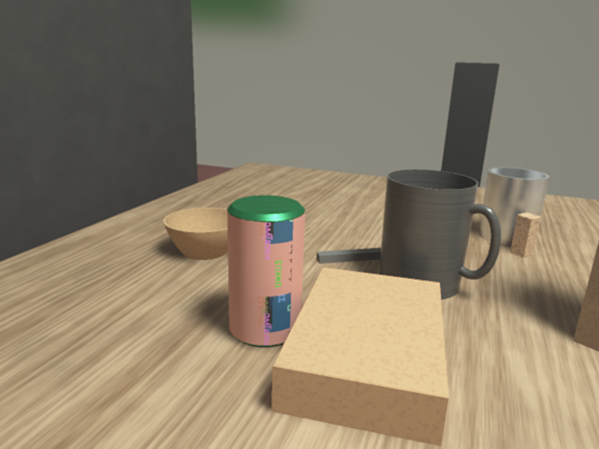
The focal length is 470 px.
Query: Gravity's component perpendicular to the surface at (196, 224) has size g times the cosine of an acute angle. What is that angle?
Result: About 64°.
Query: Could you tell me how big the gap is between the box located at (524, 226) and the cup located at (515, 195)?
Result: About 1 cm.
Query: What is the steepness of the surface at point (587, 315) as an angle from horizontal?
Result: About 90°.
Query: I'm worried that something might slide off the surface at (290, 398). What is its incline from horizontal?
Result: About 90°.
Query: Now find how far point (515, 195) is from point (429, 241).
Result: About 23 cm.
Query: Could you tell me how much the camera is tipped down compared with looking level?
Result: About 19°.
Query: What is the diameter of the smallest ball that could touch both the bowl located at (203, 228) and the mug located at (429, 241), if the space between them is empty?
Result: About 17 cm.
